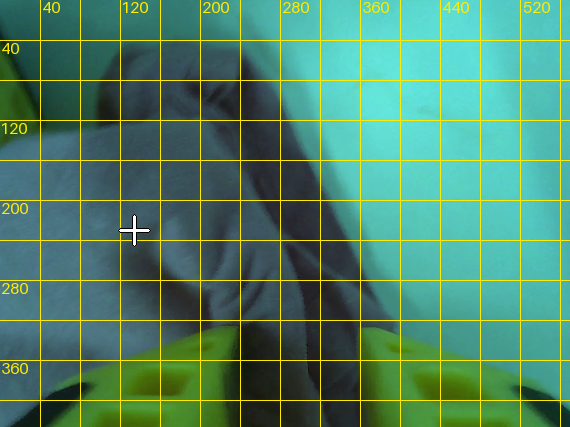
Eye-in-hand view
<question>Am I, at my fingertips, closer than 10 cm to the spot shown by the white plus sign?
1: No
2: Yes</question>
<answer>2</answer>
